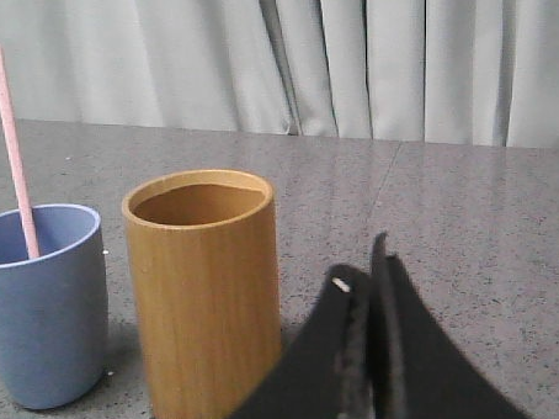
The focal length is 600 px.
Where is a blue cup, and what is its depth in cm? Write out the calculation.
Location: (37, 311)
Edge pixels: (36, 206), (36, 408)
Span in the image = 408 - 206 = 202 px
True span: about 12.0 cm
Depth = focal length * true span / span in the image = 600 * 12.0 / 202 = 35.6 cm
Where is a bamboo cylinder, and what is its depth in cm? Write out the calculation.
Location: (200, 227)
Edge pixels: (137, 310), (277, 291)
Span in the image = sqrt((277 - 137)^2 + (310 - 291)^2) = 141 px
True span: about 7.6 cm
Depth = focal length * true span / span in the image = 600 * 7.6 / 141 = 32.3 cm
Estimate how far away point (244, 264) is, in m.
0.33
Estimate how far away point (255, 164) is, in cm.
74.8
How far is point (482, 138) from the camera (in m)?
0.81
